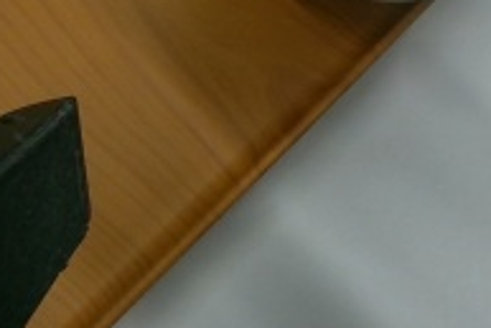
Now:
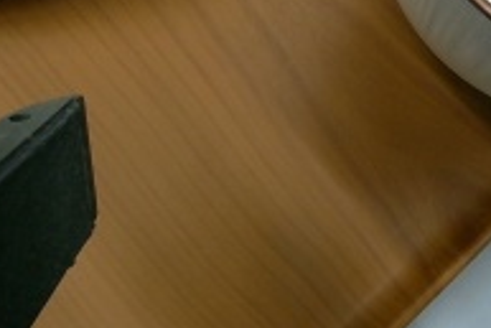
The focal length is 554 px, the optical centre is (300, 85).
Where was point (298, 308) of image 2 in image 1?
[131, 202]
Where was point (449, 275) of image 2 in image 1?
[273, 156]
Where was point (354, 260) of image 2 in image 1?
[187, 154]
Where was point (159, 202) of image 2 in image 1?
out of view
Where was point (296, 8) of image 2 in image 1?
out of view
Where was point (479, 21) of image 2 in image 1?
out of view
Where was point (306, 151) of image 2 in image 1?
[138, 55]
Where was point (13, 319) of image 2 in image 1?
on the gripper
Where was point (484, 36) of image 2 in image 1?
out of view
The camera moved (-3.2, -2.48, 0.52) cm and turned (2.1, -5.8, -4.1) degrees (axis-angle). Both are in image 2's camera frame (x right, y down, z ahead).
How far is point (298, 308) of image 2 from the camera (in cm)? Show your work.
In image 1: (131, 202)
Lens distortion: small
Corrected for the turn = (131, 202) rotated by (-2.1, 5.8, 4.1) degrees = (181, 210)
Parallax in x = 181 - 298 = -117 px
Pixels from centre = 181 - 300 = -119 px
Depth = (focal length × move right - pixels from centre × move ahead) / parallax = (554 × (-3.2) - (-119) × 0.52) / (-117) = (-1772.8 - (-61.88)) / (-117) = -1710.92 / (-117) = 14.6 cm
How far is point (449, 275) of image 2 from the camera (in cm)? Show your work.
In image 1: (273, 156)
Lens distortion: small
Corrected for the turn = (273, 156) rotated by (-2.1, 5.8, 4.1) degrees = (323, 177)
Parallax in x = 323 - 449 = -126 px
Pixels from centre = 323 - 300 = 23 px
Depth = (focal length × move right - pixels from centre × move ahead) / parallax = (554 × (-3.2) - 23 × 0.52) / (-126) = (-1772.8 - 11.96) / (-126) = -1784.76 / (-126) = 14.2 cm
